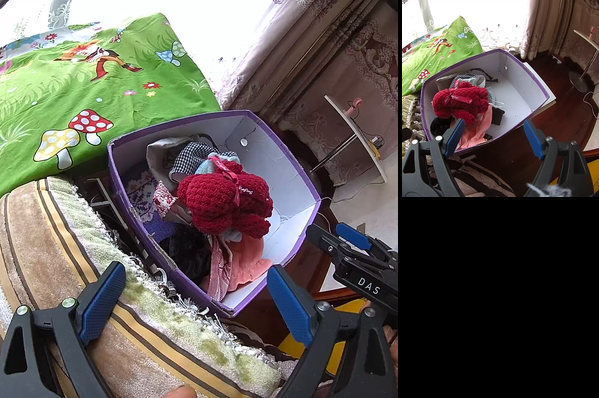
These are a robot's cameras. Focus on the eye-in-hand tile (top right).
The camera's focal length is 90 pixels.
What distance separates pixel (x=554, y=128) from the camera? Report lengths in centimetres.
~82.1 cm
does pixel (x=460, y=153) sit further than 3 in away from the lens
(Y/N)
Y
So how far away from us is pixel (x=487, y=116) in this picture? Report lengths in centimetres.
~23.3 cm
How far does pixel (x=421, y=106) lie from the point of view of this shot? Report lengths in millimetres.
~184 mm
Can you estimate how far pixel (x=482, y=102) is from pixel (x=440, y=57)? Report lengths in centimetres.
~29.2 cm
